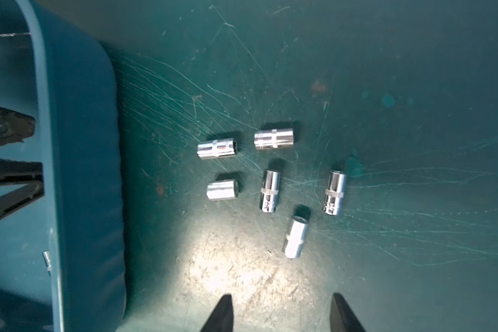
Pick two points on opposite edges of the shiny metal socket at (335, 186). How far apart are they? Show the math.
Real span ≈ 2.7 cm
Edges: (331, 214), (338, 171)
Span in the image = sqrt((338 - 331)^2 + (214 - 171)^2) = 44 px
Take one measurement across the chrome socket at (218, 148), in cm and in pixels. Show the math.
Real span ≈ 2.8 cm
Edges: (197, 151), (237, 146)
Span in the image = sqrt((237 - 197)^2 + (151 - 146)^2) = 40 px
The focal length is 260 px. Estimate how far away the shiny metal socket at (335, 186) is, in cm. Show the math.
Depth = focal length * real span / span in the image = 260 * 2.7 / 44 = 16.0 cm
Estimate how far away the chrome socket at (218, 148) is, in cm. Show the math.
Depth = focal length * real span / span in the image = 260 * 2.8 / 40 = 18.2 cm
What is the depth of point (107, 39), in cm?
19.3
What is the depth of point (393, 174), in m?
0.17
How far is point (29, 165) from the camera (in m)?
0.15
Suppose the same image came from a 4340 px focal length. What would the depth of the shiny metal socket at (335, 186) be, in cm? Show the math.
Depth = focal length * real span / span in the image = 4340 * 2.7 / 44 = 266.3 cm
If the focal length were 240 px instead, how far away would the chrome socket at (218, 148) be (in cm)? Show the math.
Depth = focal length * real span / span in the image = 240 * 2.8 / 40 = 16.8 cm
